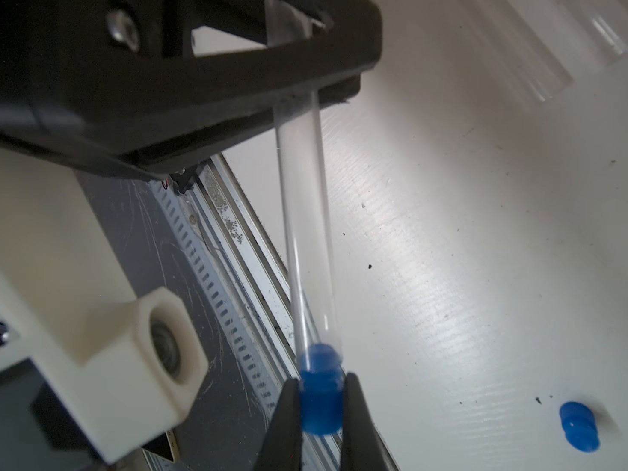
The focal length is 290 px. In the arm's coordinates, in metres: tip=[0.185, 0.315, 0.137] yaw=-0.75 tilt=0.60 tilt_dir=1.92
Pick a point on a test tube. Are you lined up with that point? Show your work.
Test tube: pixel (327, 391)
Spot straight below the gripper: (410, 273)
Offset right in the image ≈ 0.008 m (measured in the arm's xy plane; from this camera angle, the point appears left of the landing spot)
Offset up in the image ≈ 0.009 m (measured in the arm's xy plane; from this camera angle, the point appears below the landing spot)
Image right, in the arm's axes = (cos(yaw), sin(yaw)) = (cos(-0.75), sin(-0.75)) = (0.732, -0.682)
Image up, in the arm's axes = (-sin(yaw), cos(yaw)) = (0.682, 0.732)
Move = offset right · image right + offset up · image up = 0.008 · (0.732, -0.682) + 0.009 · (0.682, 0.732) = (0.012, 0.001) m
New position = tip + move = (0.185, 0.315) + (0.012, 0.001) = (0.197, 0.316) m
Length of the move = √(0.012² + 0.001²) = 0.012 m
Lined up (within 0.02 m)? 0.012 < 0.02, so yes
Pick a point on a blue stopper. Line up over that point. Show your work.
Blue stopper: pixel (576, 414)
Spot straight below the gripper: (410, 273)
Offset right in the image ≈ 0.096 m
Offset up in the image ≈ -0.057 m
Image right, in the arm's axes = (cos(yaw), sin(yaw)) = (cos(-0.75), sin(-0.75)) = (0.732, -0.682)
Image up, in the arm's axes = (-sin(yaw), cos(yaw)) = (0.682, 0.732)
Move = offset right · image right + offset up · image up = 0.096 · (0.732, -0.682) + (-0.057) · (0.682, 0.732) = (0.031, -0.107) m
New position = tip + move = (0.185, 0.315) + (0.031, -0.107) = (0.216, 0.208) m
Length of the move = √(0.031² + (-0.107)²) = 0.111 m
Lined up before moving (within 0.02 m)? 0.111 ≥ 0.02, so no
